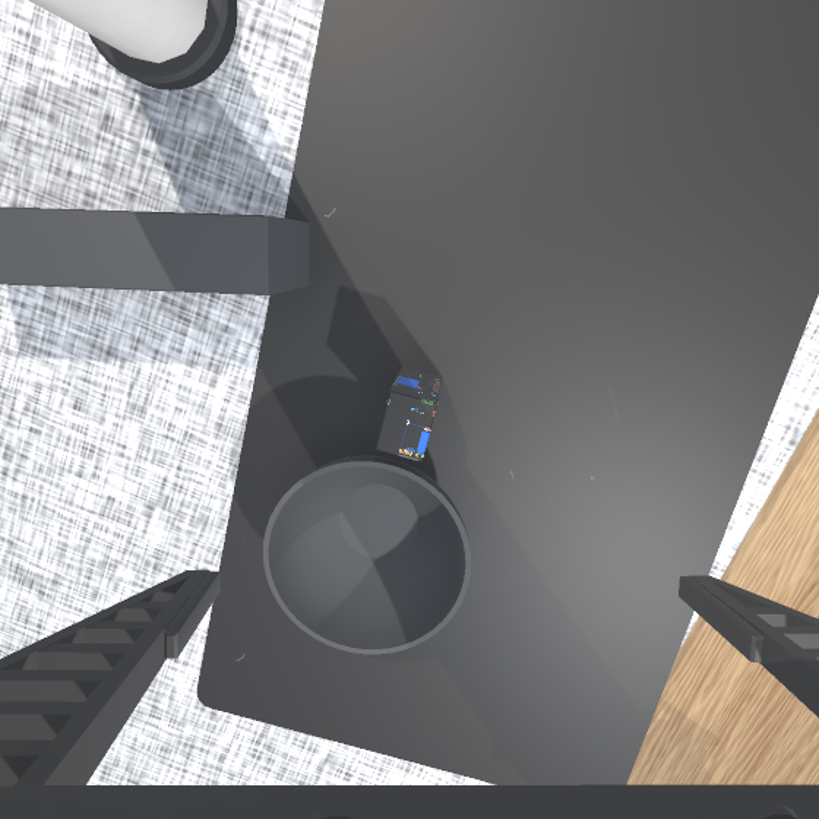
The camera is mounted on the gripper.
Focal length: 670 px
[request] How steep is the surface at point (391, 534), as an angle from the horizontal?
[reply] 0 degrees
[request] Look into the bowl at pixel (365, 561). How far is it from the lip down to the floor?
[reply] 61 millimetres
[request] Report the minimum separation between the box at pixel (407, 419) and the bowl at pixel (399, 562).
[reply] 11 millimetres
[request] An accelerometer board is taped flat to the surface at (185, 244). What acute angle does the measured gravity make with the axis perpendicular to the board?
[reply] 0 degrees
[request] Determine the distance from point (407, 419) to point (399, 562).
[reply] 142 millimetres
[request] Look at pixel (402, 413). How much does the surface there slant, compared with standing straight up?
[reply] 90 degrees
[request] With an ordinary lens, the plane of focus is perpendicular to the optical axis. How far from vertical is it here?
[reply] 76 degrees
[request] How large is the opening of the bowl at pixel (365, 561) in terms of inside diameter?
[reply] 123 millimetres
